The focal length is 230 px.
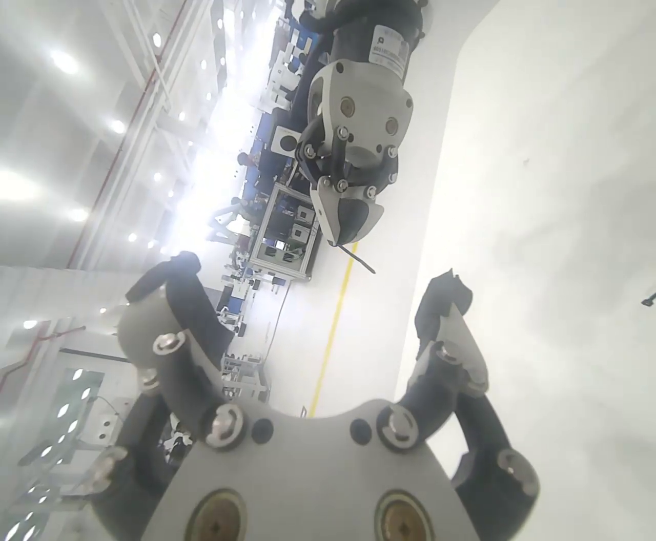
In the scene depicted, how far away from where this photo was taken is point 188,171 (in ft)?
20.335

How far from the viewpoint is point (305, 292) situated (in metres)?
3.317

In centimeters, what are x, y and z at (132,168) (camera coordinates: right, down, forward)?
(-402.5, -219.3, 503.5)

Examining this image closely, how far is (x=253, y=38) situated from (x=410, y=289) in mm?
6716

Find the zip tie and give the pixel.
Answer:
(358, 258)

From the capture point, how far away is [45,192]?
157.31 inches

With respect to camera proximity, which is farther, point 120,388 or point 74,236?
point 74,236

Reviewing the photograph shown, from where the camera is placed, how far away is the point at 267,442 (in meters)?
0.058

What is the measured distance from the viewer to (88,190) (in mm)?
4676

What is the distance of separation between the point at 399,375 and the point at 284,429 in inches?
18.42

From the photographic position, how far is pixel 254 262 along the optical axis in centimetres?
304.8

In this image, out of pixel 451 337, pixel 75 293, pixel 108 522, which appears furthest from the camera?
pixel 75 293

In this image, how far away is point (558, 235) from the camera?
0.950 feet

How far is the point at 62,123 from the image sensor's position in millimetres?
3859

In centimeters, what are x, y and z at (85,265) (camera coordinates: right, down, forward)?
(-492.2, -7.3, 489.6)

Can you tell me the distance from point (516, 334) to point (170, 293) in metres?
0.391

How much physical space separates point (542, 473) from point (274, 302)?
189.36 inches

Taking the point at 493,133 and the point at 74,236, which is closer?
the point at 493,133
